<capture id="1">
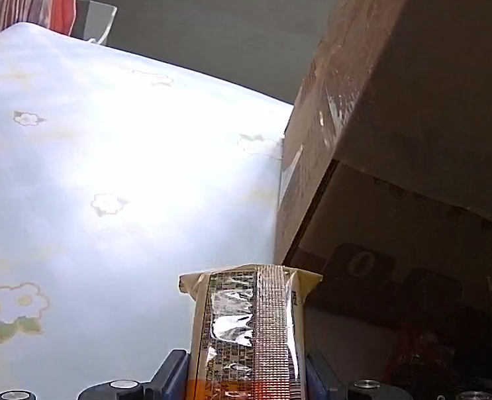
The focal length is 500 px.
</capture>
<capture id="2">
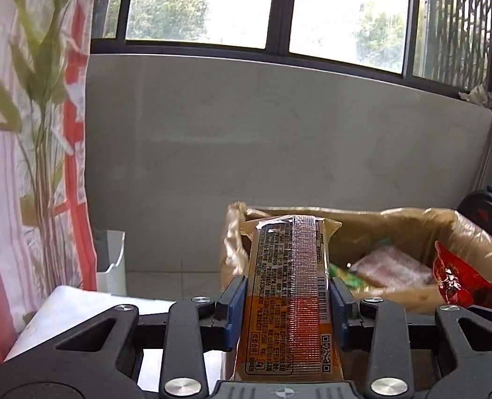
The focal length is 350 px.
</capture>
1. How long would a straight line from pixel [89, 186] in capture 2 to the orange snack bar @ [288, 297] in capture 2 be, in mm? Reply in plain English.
The direct distance between pixel [89, 186] in capture 2 and the orange snack bar @ [288, 297] in capture 2 works out to 1485 mm.
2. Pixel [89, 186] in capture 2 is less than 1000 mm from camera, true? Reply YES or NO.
NO
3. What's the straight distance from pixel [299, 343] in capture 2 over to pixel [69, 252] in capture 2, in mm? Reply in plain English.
The 3D distance between pixel [299, 343] in capture 2 and pixel [69, 252] in capture 2 comes to 695 mm.
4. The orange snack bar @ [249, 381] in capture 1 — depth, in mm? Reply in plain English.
From the look of it, the orange snack bar @ [249, 381] in capture 1 is 122 mm from the camera.
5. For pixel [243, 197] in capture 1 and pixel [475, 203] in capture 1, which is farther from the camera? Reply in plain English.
Between pixel [243, 197] in capture 1 and pixel [475, 203] in capture 1, the more distant from the lens is pixel [243, 197] in capture 1.
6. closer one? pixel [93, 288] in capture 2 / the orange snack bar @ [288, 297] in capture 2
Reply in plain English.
Depth-wise, of pixel [93, 288] in capture 2 and the orange snack bar @ [288, 297] in capture 2, the nearer is the orange snack bar @ [288, 297] in capture 2.
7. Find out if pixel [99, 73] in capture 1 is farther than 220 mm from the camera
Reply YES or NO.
YES
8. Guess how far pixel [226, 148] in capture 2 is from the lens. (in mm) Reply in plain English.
The image puts pixel [226, 148] in capture 2 at a depth of 1484 mm.
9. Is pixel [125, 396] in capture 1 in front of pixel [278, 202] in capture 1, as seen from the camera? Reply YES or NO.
YES
